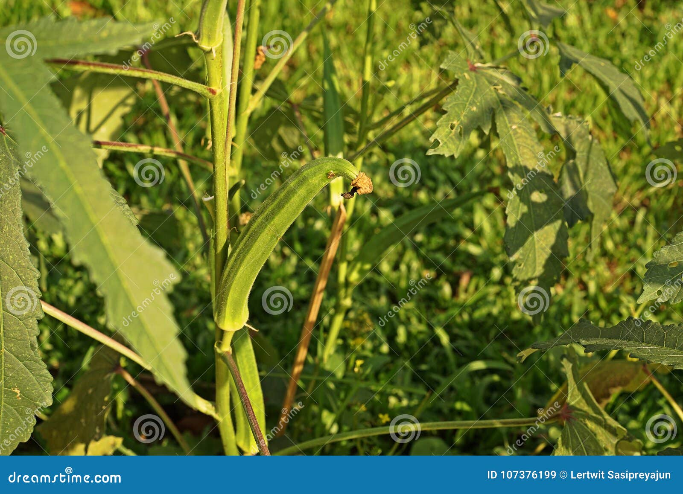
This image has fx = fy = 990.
Whats the length of the thin green stem at x=415, y=427
Tell me briefly. Approximately 19.4cm.
Ignore everything else; how wide is the green okra pod at x=273, y=231? Tell me briefly. It measures about 2.1cm.
From the camera, how far is the serrated green leaf at x=522, y=159? Tell me briefly. 69.7cm.
The thin green stem at x=415, y=427 to the green okra pod at x=273, y=231, how far? Tell me briefly. The distance is about 19.0cm.
